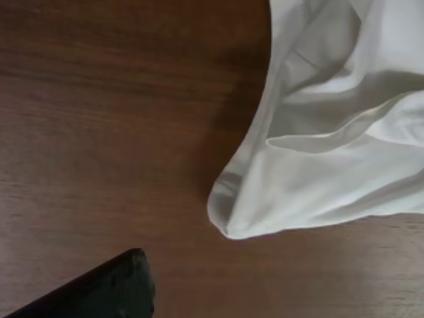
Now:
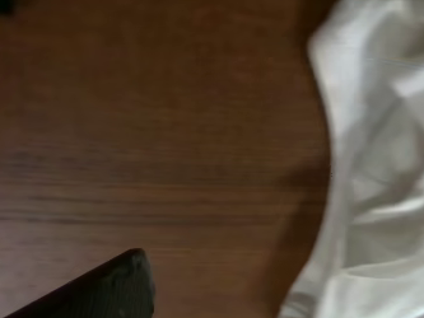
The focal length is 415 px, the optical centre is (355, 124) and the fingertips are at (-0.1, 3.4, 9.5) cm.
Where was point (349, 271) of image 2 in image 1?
[272, 140]
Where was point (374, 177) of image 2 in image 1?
[307, 60]
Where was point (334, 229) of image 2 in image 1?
[266, 109]
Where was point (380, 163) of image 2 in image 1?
[313, 46]
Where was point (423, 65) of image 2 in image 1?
out of view
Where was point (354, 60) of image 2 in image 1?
out of view
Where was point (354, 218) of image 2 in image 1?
[284, 97]
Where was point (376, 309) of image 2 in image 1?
[300, 189]
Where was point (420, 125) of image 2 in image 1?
[353, 11]
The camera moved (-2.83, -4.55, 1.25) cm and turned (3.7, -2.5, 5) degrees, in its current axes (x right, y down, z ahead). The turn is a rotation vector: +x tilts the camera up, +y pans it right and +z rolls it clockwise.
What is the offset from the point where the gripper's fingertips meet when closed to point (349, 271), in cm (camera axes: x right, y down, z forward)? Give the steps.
In image 1: (272, 140)
Lens distortion: small
With the camera's turn undone = (272, 140) rotated by (-3.7, 2.5, -5) degrees = (293, 173)
Shift in y = 173 - 271 = -98 px
Pixels from centre = 173 - 124 = 49 px
Depth = (focal length * move down - pixels from centre * move ahead) / shift = (415 * (-4.55) - 49 * 1.25) / (-98) = (-1888.25 - 61.25) / (-98) = -1949.5 / (-98) = 19.9 cm
Right of the camera = (x - centre x) * depth / focal length = (349 - 355) * 19.9 / 415 = -0.3 cm
Down from the camera = (y - centre y) * depth / focal length = (271 - 124) * 19.9 / 415 = 7.0 cm
Offset = (right, down, depth) - fingertips = (-0.3, 7.0, 19.9) - (-0.1, 3.4, 9.5) = (-0.2, 3.6, 10.4) cm
Between the fingers? no
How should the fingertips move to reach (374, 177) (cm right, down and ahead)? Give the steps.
In image 1: (307, 60)
Lens distortion: small
With the camera's turn undone = (307, 60) rotated by (-3.7, 2.5, -5) degrees = (321, 91)
Shift in y = 91 - 177 = -86 px
Pixels from centre = 91 - 124 = -33 px
Depth = (focal length * move down - pixels from centre * move ahead) / shift = (415 * (-4.55) - (-33) * 1.25) / (-86) = (-1888.25 - (-41.25)) / (-86) = -1847 / (-86) = 21.5 cm
Right of the camera = (x - centre x) * depth / focal length = (374 - 355) * 21.5 / 415 = 1.0 cm
Down from the camera = (y - centre y) * depth / focal length = (177 - 124) * 21.5 / 415 = 2.7 cm
Offset = (right, down, depth) - fingertips = (1.0, 2.7, 21.5) - (-0.1, 3.4, 9.5) = (1.1, -0.7, 12.0) cm
Between the fingers? no
